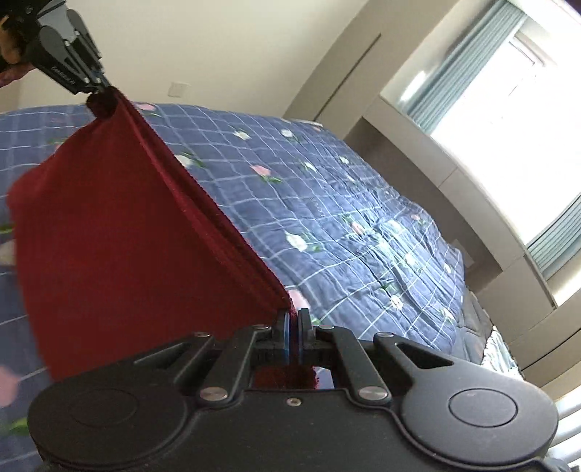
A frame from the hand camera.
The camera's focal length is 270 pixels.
Give a pixel on a quilt, and its distance along the optical axis in centimetres. If it isn't there, say "n/a". Answer: (x=345, y=217), 74.7 cm
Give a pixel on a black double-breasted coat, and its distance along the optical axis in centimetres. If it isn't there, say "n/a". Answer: n/a
